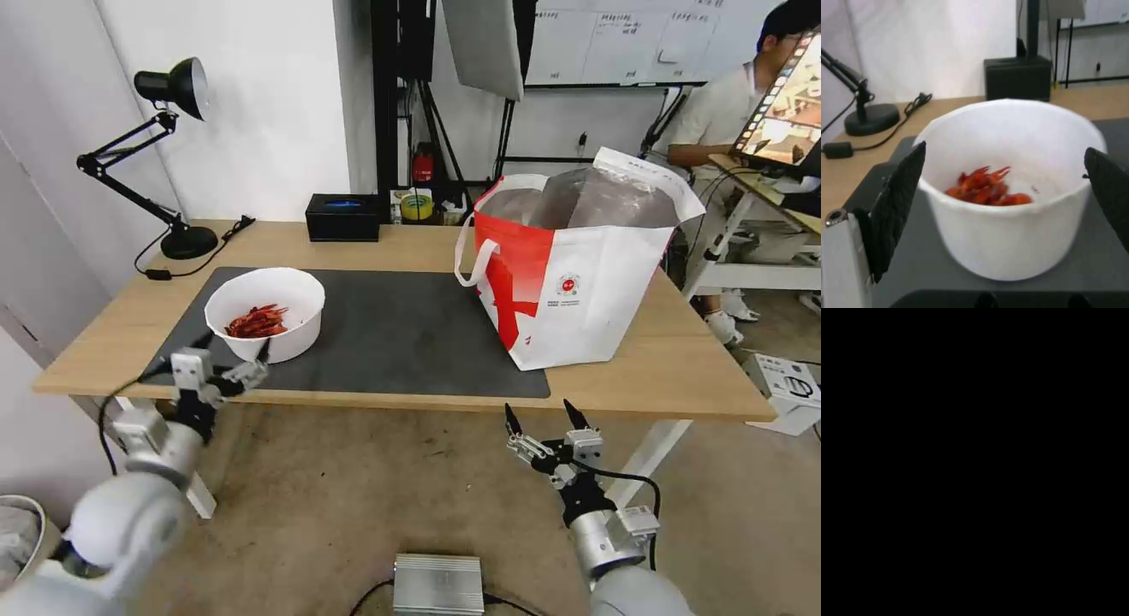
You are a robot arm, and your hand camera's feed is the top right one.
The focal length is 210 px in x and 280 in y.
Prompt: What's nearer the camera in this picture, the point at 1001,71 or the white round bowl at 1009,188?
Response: The white round bowl at 1009,188, by the look of it.

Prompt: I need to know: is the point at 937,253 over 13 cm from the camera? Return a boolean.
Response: True

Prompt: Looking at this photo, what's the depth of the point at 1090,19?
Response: Its depth is about 260 cm.

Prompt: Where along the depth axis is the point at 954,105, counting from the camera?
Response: Around 71 cm.

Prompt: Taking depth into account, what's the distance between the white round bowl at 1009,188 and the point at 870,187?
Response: ~26 cm

